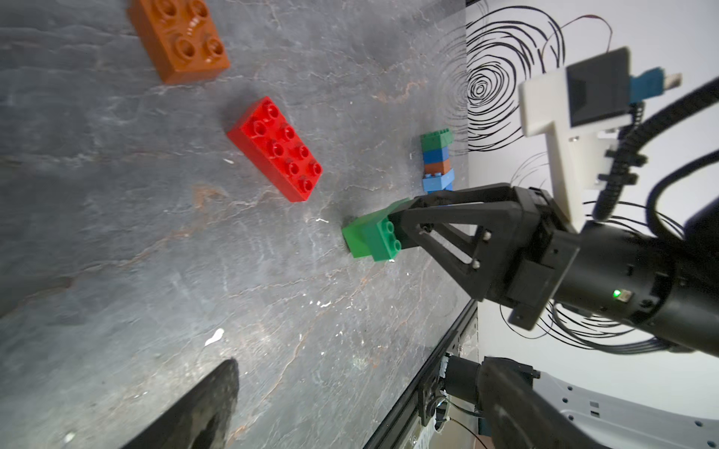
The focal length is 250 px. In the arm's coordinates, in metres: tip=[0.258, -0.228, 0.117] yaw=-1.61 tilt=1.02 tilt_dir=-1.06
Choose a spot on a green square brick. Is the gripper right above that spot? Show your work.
Green square brick: at (438, 139)
Spot straight below the gripper: (218, 312)
Offset right in the picture ≈ 0.315 m
Offset up in the picture ≈ 0.176 m
Picture right, in the arm's axes = (cos(yaw), sin(yaw)) = (cos(-1.61), sin(-1.61)) = (-0.039, -0.999)
Picture up, in the arm's axes = (-sin(yaw), cos(yaw)) = (0.999, -0.039)
Move = offset right × picture right + offset up × picture up = 0.315 × (-0.039, -0.999) + 0.176 × (0.999, -0.039) = (0.164, -0.322) m
New position = tip + move = (0.258, -0.228) + (0.164, -0.322) = (0.422, -0.550) m
Length of the move = √(0.164² + (-0.322)²) = 0.361 m
Lined up (within 0.02 m)? 0.361 ≥ 0.02, so no
